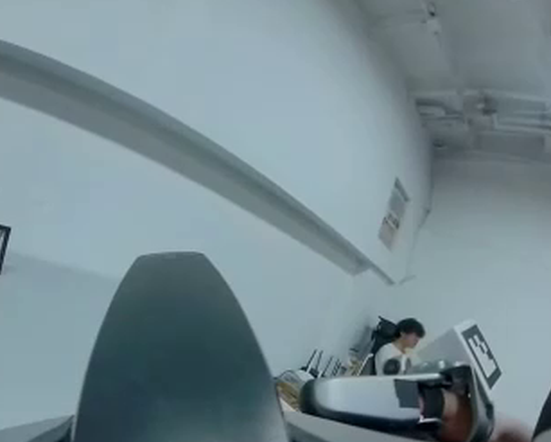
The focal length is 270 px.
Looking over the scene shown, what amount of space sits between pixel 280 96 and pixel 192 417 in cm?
148.0

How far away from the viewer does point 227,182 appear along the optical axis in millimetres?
1366

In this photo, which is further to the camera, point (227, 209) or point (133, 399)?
point (227, 209)

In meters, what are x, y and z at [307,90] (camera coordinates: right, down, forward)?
(0.198, -0.699, 1.526)

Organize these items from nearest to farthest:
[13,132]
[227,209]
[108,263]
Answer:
[13,132]
[108,263]
[227,209]

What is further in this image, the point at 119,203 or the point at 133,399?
the point at 119,203

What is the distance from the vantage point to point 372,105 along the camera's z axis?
6.664 ft

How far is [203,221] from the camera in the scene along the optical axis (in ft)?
4.239

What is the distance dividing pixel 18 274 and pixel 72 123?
2.000 feet

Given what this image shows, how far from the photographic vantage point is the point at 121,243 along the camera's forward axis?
100.9 cm

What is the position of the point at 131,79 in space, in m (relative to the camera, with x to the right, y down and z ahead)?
(-0.461, -0.532, 0.862)

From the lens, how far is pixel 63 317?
573 mm

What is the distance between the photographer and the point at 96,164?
0.916 m

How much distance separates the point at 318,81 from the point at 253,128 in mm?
587

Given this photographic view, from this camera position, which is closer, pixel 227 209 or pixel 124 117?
pixel 124 117

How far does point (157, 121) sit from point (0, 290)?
0.863 meters

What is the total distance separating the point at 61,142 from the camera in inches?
32.09

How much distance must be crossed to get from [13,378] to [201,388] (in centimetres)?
84.4

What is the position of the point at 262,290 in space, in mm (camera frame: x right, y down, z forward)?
(-65, 417, 1653)

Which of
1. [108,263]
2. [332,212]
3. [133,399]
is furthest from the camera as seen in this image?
[332,212]

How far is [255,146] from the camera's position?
129.1 cm

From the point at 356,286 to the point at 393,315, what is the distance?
70.8cm

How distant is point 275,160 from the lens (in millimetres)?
1390
